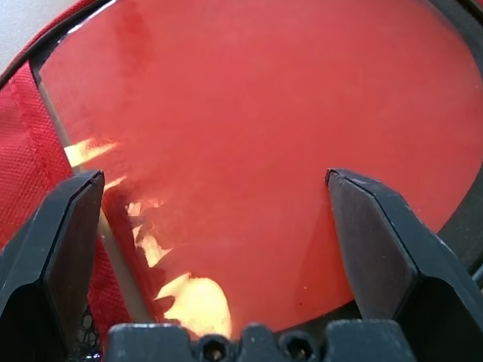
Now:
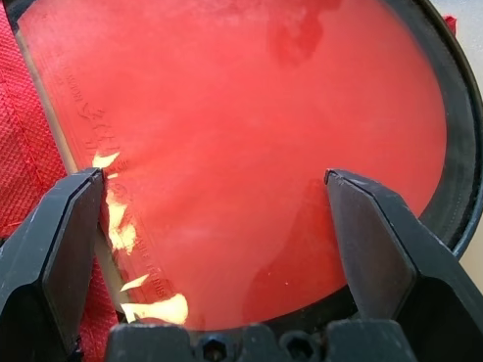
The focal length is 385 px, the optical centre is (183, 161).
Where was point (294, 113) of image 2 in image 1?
[303, 114]
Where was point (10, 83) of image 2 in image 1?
[34, 127]
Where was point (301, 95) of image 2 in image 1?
[309, 94]
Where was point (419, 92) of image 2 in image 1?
[451, 68]
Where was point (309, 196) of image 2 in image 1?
[325, 197]
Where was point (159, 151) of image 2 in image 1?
[167, 169]
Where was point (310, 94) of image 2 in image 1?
[319, 91]
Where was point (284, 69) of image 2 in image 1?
[290, 71]
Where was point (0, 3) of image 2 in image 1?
[26, 62]
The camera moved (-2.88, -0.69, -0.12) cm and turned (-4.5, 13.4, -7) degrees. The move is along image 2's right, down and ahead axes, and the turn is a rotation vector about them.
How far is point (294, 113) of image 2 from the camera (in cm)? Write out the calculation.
Match in image 1: (303, 114)
Lens distortion: small
Without the rotation = (303, 114) rotated by (4.5, -13.4, 7) degrees = (217, 95)
Parallax in x = 217 - 294 = -77 px
Pixels from centre = 217 - 183 = 34 px
Depth = (focal length * move right - pixels from centre * move ahead) / parallax = (385 * (-2.88) - 34 * (-0.12)) / (-77) = (-1108.8 - (-4.08)) / (-77) = -1104.72 / (-77) = 14.3 cm
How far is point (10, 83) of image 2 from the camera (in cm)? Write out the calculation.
Match in image 1: (34, 127)
Lens distortion: small
Without the rotation = (34, 127) rotated by (4.5, -13.4, 7) degrees = (-76, 63)
Parallax in x = -76 - 10 = -86 px
Pixels from centre = -76 - 183 = -259 px
Depth = (focal length * move right - pixels from centre * move ahead) / parallax = (385 * (-2.88) - (-259) * (-0.12)) / (-86) = (-1108.8 - 31.08) / (-86) = -1139.88 / (-86) = 13.3 cm
